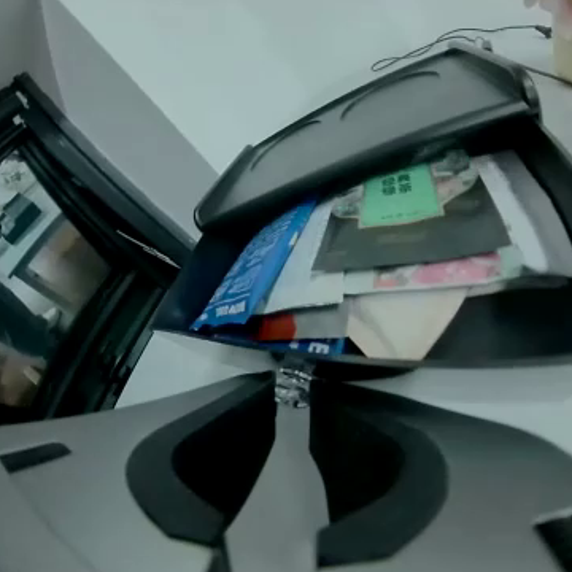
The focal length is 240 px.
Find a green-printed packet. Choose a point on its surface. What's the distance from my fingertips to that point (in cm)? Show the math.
Where the fingertips would meet: pixel (272, 373), depth: about 10.7 cm
Green-printed packet: pixel (412, 200), depth: about 10.2 cm
Forward = object depth - fingertip depth = 10.2 - 10.7 = -0.5 cm
Right of the fingertips: about 6.4 cm
Down from the fingertips: about -8.1 cm
Distance = sqrt(forward^2 + right^2 + down^2) = sqrt((-0.5)^2 + 6.4^2 + (-8.1)^2) = 10.3 cm
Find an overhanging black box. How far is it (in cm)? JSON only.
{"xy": [380, 119], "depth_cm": 13.1}
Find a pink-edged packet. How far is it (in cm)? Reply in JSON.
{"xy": [445, 275], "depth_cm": 7.9}
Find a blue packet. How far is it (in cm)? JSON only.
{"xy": [251, 261], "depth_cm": 14.3}
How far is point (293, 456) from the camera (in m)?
0.11
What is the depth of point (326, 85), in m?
0.70
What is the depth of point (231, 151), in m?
0.45
